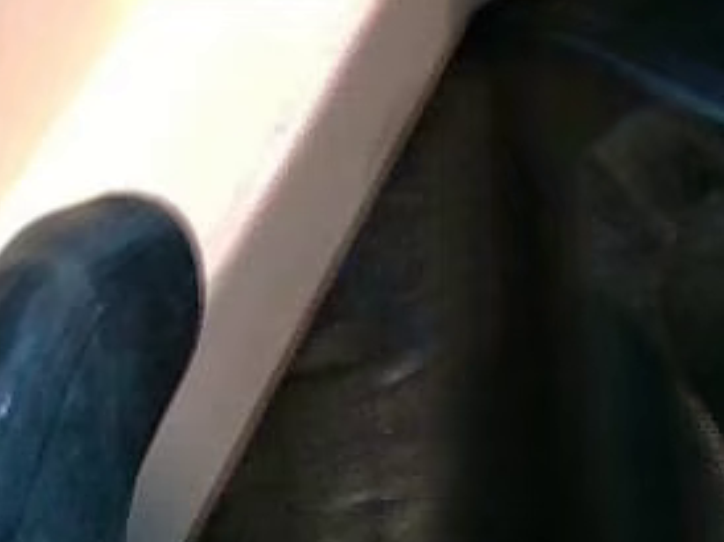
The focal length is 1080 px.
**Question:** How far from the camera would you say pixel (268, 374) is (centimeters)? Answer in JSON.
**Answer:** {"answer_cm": 12.5}

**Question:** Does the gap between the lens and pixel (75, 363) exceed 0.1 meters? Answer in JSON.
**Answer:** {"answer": false}

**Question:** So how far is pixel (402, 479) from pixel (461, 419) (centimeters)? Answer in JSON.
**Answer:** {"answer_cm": 0.9}

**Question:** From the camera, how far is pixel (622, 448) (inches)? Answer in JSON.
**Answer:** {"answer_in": 4.6}

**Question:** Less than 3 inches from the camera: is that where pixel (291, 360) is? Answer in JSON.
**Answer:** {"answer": false}

